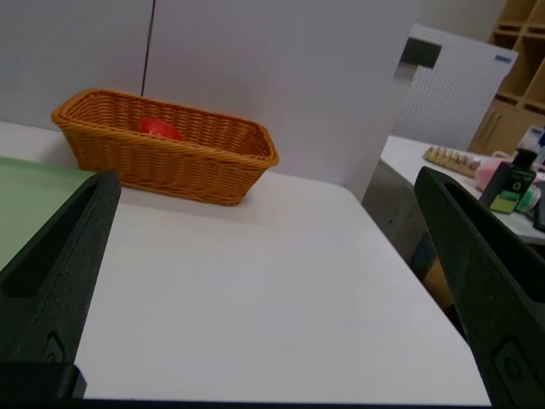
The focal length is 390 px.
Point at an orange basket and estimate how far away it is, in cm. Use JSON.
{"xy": [204, 168], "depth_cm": 49.5}
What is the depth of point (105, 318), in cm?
31.6
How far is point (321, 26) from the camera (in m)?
0.596
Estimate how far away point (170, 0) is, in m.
0.568
